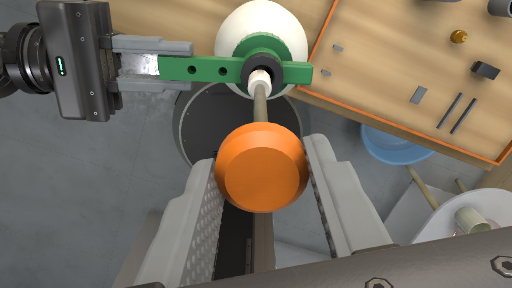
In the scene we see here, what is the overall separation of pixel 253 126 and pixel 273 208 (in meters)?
0.038

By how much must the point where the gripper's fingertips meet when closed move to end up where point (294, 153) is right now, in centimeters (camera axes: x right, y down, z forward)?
(1.3, -0.6, -1.8)

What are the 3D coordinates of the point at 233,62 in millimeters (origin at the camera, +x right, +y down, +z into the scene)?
(-22, -78, 309)

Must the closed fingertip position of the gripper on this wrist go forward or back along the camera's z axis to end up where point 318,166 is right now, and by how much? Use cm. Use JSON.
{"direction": "back", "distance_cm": 3.3}

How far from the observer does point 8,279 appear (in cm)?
193.0

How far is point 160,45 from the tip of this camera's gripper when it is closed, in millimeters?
208

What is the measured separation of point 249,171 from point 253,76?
15.1 centimetres

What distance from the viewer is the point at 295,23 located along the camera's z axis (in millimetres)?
377

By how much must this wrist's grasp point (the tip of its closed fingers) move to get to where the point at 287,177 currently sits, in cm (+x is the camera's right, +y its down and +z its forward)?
(1.0, 0.4, -1.6)

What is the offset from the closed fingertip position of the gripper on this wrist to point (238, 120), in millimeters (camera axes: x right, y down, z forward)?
(-68, -98, 1053)

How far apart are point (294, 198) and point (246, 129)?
0.124ft

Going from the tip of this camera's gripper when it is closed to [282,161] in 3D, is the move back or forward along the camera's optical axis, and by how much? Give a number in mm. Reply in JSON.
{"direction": "back", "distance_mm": 19}

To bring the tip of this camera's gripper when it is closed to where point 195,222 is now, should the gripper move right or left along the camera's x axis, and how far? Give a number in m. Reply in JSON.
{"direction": "left", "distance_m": 0.023}

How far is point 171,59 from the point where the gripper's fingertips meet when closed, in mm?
199

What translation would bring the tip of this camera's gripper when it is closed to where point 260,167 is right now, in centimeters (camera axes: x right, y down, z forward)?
(-0.1, 0.0, -1.8)

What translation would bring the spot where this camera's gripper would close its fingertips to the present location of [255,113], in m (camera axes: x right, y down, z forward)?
(-0.003, -0.029, 0.051)

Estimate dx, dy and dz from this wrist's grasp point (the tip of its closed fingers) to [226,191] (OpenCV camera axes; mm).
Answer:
(-16, 11, -12)

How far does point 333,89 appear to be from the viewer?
1.793 ft

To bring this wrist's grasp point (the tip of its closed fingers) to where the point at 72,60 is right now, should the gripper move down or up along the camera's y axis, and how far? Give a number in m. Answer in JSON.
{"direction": "up", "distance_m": 0.088}

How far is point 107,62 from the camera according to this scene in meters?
0.323
